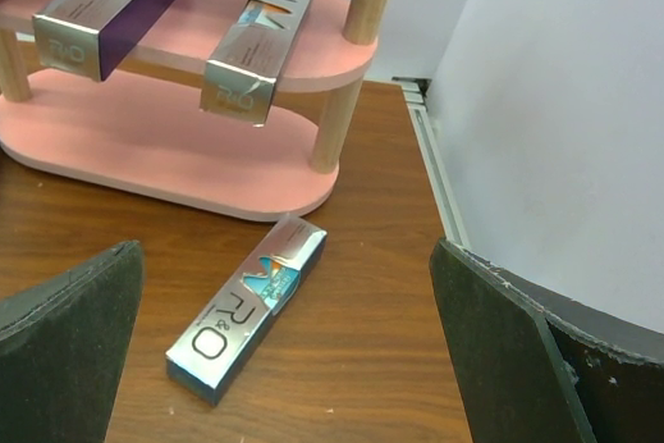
Q1. If this photo were printed as a transparency, would the silver carton at (x=219, y=342) appear on the right or left when viewed face-down?
A1. right

Q2. If you were aiming the camera, would you swing it left or right to put the silver carton at (x=219, y=342) dead centre?
A2. left

